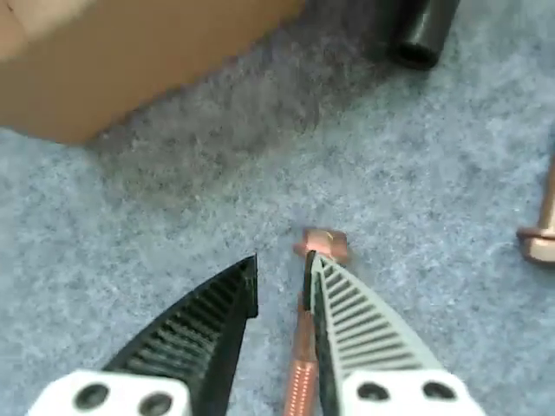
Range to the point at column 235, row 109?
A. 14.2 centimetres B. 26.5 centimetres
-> A.
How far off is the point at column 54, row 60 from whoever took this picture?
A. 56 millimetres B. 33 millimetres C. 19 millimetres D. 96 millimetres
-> D.
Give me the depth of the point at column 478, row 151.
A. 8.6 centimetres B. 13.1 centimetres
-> B.
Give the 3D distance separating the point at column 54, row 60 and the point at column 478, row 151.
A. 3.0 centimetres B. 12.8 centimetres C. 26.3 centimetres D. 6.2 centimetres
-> B.
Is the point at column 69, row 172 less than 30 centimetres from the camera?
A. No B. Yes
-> B.
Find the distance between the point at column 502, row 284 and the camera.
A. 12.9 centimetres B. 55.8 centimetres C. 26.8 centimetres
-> A.
